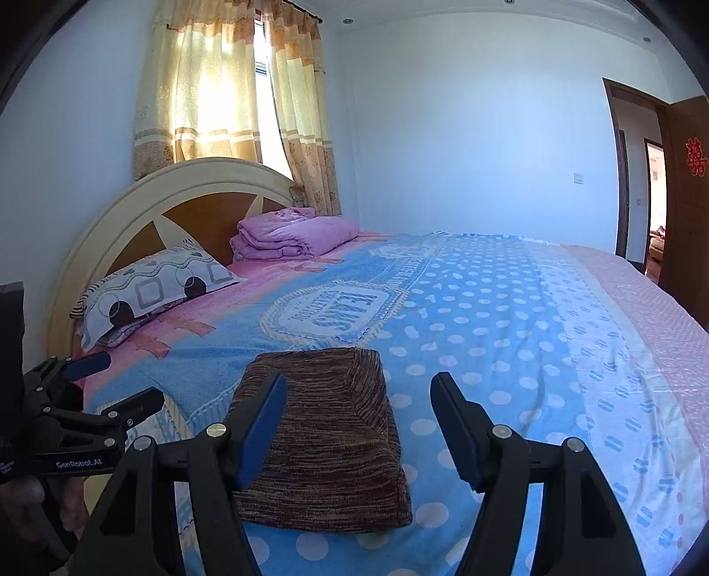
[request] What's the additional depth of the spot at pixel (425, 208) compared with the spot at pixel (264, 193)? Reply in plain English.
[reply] Around 0.88 m, I think.
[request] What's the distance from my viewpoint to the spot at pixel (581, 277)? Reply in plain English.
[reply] Depth: 0.66 m.
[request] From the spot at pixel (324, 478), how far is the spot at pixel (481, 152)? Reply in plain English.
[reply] Somewhere around 2.39 m.
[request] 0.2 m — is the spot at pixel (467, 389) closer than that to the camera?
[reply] No.
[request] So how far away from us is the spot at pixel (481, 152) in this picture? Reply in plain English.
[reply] The camera is 1.83 m from the spot at pixel (481, 152).
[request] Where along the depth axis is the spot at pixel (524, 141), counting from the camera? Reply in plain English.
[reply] 1.61 m, roughly.
